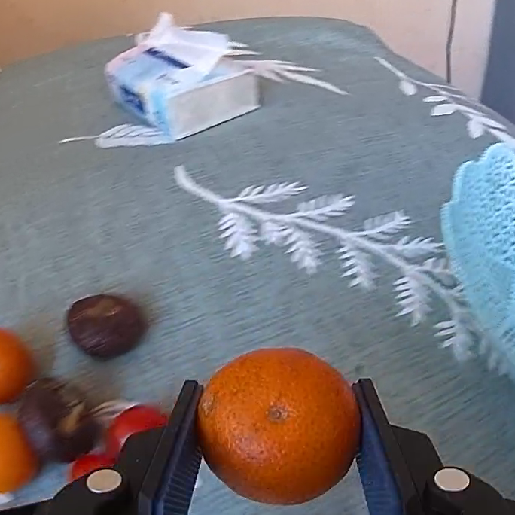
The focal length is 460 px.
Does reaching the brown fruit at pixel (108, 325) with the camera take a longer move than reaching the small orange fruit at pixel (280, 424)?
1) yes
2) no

1) yes

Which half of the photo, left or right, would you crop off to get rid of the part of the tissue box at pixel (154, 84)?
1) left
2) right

1) left

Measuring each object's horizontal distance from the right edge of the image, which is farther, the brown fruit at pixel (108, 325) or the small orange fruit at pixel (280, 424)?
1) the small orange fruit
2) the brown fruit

2) the brown fruit

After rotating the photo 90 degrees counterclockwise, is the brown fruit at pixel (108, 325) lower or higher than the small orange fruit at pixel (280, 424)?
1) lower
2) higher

1) lower

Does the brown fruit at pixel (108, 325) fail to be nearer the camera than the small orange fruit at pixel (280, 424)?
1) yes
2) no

1) yes

